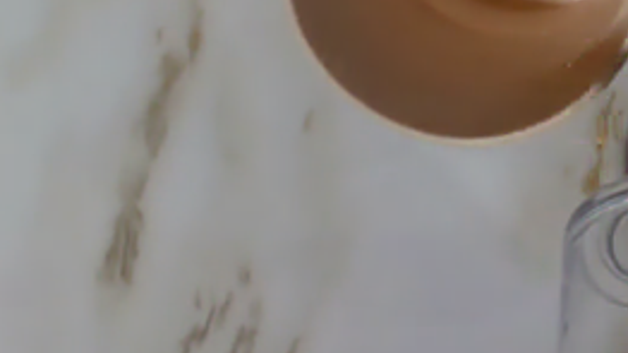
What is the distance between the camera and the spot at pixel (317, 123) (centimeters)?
It's about 38.1 centimeters away.
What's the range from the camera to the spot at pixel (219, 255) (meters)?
It's about 0.421 meters away.
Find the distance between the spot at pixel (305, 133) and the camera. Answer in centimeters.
38.5 centimeters.
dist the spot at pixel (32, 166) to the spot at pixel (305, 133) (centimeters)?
11.0 centimeters
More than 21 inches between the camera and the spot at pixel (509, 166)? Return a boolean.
False
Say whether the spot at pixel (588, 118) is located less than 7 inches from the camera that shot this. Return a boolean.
False
